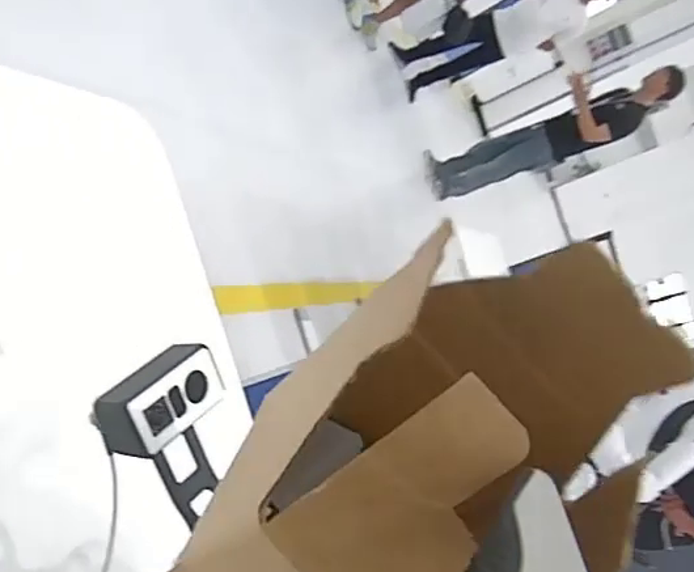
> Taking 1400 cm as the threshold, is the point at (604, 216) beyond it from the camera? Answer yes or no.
No.
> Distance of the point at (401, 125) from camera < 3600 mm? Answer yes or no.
No.
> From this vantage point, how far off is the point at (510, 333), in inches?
6.5 in.
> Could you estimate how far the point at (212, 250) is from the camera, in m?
2.127 m.
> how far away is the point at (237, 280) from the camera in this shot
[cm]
219.6 cm.
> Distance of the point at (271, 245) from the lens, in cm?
253.0 cm.
